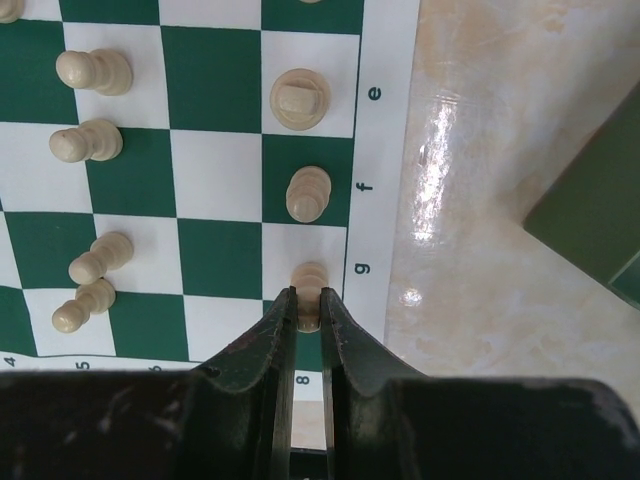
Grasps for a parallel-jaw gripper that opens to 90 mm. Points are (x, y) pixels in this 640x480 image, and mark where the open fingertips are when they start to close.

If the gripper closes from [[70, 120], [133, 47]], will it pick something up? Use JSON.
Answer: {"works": false, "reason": "blocked"}

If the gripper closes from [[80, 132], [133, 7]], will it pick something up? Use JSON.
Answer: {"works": false, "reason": "blocked"}

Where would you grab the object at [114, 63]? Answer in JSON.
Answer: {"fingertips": [[43, 22], [162, 119]]}

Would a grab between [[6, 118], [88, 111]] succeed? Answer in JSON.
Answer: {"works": false, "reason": "finger_hits_object"}

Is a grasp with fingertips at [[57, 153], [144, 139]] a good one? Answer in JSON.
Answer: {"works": true}

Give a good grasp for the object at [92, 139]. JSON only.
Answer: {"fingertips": [[35, 95], [153, 179]]}

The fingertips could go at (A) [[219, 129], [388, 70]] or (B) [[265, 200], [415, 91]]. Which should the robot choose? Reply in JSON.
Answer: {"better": "A", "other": "slips"}

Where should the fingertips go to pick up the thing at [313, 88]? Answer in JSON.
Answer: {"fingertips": [[301, 32], [303, 159]]}

